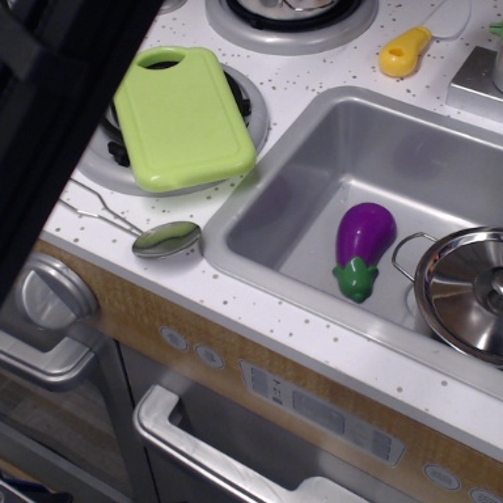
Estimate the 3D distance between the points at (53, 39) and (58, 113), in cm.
1.6
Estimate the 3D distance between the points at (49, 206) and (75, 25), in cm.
4.4
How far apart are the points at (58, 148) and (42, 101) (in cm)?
1.3
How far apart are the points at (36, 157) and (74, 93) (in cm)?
1.6
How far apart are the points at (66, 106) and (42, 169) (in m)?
0.015
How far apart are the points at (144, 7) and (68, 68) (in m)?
0.021
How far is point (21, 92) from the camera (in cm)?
16.5
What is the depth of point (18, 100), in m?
0.165
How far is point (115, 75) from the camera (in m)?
0.174
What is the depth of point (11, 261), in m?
0.181
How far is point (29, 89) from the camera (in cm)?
16.4
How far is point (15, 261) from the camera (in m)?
0.182
